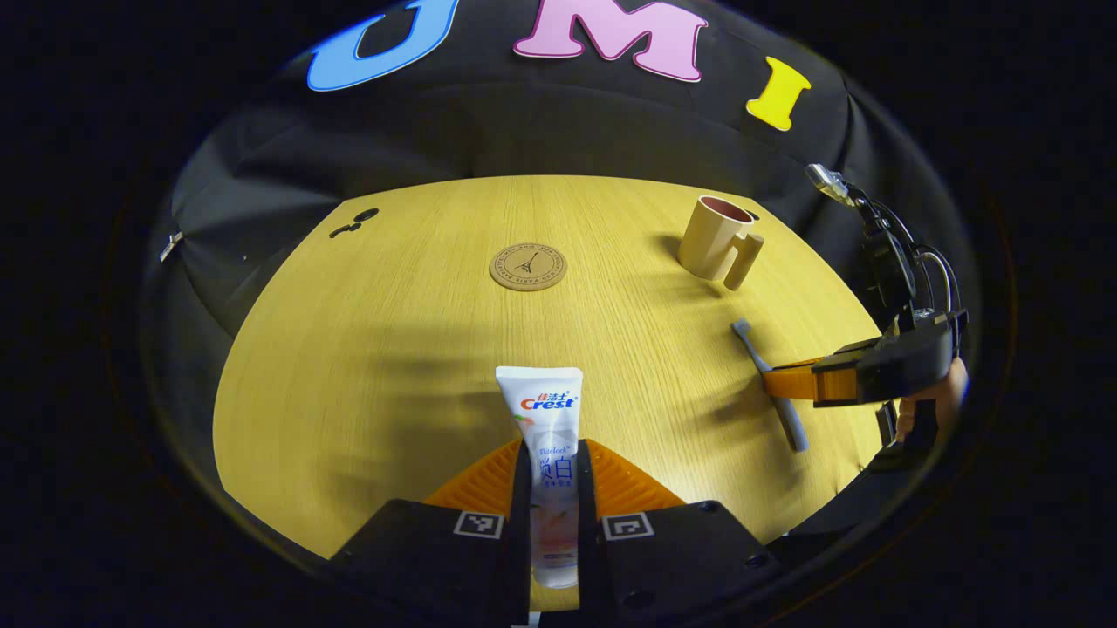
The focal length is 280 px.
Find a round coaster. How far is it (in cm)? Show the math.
Location: (528, 266)
Edges: (489, 267), (566, 267)
Apparent size = 566 - 489 = 77 px
Physical size ≈ 9.2 cm
Distance from the camera = focal length * physical size / apparent size = 280 * 9.2 / 77 = 33.5 cm
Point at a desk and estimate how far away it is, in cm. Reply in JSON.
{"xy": [393, 348], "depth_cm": 23.3}
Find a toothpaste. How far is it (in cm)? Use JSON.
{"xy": [545, 419], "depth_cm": 12.1}
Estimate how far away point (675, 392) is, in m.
0.220
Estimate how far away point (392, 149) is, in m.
0.388
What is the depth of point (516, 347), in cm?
24.6
